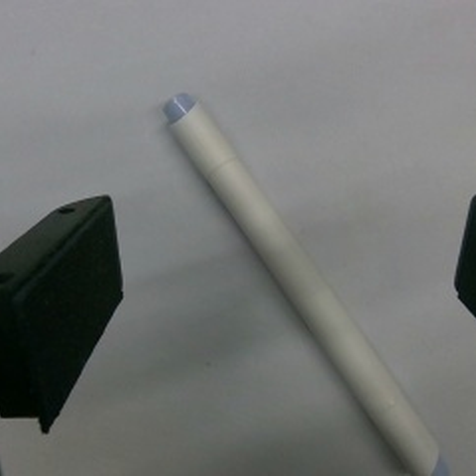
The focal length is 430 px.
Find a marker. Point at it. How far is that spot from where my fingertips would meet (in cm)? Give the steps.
Where the fingertips would meet: pixel (278, 219), depth ≈ 10.8 cm
Marker: pixel (365, 373), depth ≈ 14.0 cm
Forward = object depth - fingertip depth = 14.0 - 10.8 = 3.2 cm
Right of the fingertips ≈ 3.0 cm
Down from the fingertips ≈ 4.9 cm
Straight-line distance = √(forward² + right² + down²) = √(3.2² + 3.0² + 4.9²) = 6.6 cm
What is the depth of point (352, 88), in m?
0.161
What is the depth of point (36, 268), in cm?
7.1
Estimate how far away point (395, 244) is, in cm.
15.4
